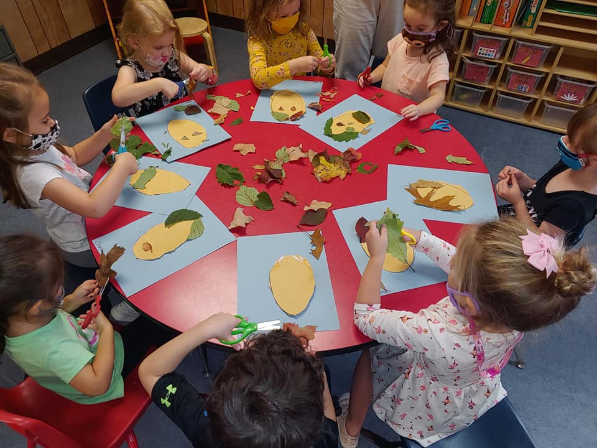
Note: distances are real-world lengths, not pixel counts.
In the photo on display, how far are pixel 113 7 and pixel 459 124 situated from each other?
11.4 feet

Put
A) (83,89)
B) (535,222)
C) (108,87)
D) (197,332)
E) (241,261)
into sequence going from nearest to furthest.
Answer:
(197,332) → (241,261) → (535,222) → (108,87) → (83,89)

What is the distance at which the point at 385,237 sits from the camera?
1.19 metres

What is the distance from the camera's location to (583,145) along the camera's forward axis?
140 cm

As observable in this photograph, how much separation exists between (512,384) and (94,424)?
5.59ft

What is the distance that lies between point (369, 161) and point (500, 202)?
57.1 inches

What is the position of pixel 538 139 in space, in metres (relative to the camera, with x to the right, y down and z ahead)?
(1.83, -0.64, 3.12)

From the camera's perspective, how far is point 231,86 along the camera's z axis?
79.7 inches

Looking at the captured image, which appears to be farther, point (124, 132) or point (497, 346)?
point (124, 132)

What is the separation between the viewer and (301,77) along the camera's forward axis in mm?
2074

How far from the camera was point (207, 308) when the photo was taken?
3.71 feet

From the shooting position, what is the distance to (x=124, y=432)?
1.21 metres

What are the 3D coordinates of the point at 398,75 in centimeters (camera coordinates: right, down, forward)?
(53, -78, 216)

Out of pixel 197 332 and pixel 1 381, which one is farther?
pixel 1 381

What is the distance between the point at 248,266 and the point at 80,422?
691mm

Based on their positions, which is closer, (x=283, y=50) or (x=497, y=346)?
(x=497, y=346)

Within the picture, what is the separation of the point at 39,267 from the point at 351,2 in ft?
7.49

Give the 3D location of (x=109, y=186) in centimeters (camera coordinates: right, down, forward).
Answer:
(-62, -12, 134)

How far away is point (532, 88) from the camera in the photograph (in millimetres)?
3064

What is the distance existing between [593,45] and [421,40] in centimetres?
164

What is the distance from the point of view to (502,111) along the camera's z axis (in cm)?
330

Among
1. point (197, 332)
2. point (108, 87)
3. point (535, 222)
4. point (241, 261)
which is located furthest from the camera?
point (108, 87)

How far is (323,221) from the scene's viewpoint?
136cm
